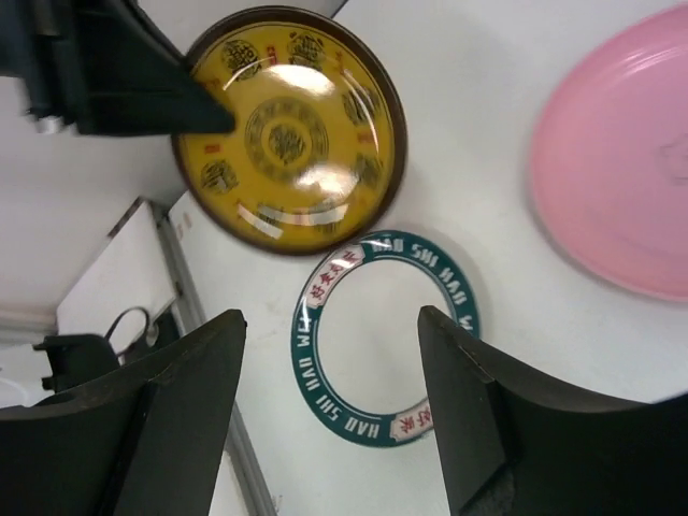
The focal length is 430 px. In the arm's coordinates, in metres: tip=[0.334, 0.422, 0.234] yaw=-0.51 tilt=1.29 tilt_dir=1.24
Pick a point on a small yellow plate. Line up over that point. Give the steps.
Small yellow plate: pixel (306, 172)
Going straight down, the gripper lands at: (491, 368)
Offset right in the image ≈ -0.060 m
Offset up in the image ≈ 0.112 m
Image right, in the arm's axes = (cos(yaw), sin(yaw)) = (cos(-0.51), sin(-0.51)) = (0.873, -0.488)
Image up, in the arm's axes = (-sin(yaw), cos(yaw)) = (0.488, 0.873)
Move = offset right × image right + offset up × image up = -0.060 × (0.873, -0.488) + 0.112 × (0.488, 0.873) = (0.002, 0.127) m
Target = tip + move = (0.334, 0.422) + (0.002, 0.127) = (0.336, 0.549) m
Length of the move = √(0.002² + 0.127²) = 0.127 m
Lined up before moving (within 0.02 m)? 0.127 ≥ 0.02, so no
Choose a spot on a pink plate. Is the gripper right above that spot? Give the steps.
Pink plate: pixel (610, 142)
Going straight down, the gripper lands at: (491, 368)
Offset right in the image ≈ 0.107 m
Offset up in the image ≈ 0.148 m
Image right, in the arm's axes = (cos(yaw), sin(yaw)) = (cos(-0.51), sin(-0.51)) = (0.873, -0.488)
Image up, in the arm's axes = (-sin(yaw), cos(yaw)) = (0.488, 0.873)
Move = offset right × image right + offset up × image up = 0.107 × (0.873, -0.488) + 0.148 × (0.488, 0.873) = (0.166, 0.077) m
Target = tip + move = (0.334, 0.422) + (0.166, 0.077) = (0.500, 0.499) m
Length of the move = √(0.166² + 0.077²) = 0.183 m
Lined up (within 0.02 m)? 0.183 ≥ 0.02, so no
